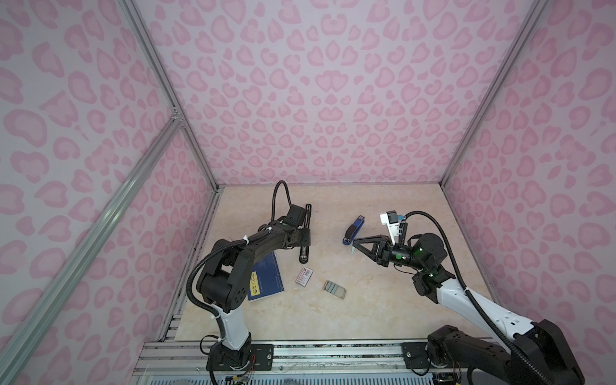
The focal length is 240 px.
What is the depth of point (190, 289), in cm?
45.0
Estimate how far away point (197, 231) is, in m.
1.10
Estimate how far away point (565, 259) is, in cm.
68.2
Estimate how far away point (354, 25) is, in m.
0.77
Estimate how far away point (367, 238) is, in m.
0.68
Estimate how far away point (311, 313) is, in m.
0.83
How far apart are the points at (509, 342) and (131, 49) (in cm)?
118.6
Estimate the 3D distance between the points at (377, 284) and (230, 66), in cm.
95.0
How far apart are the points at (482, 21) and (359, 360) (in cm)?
112.3
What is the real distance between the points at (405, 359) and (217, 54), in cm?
115.7
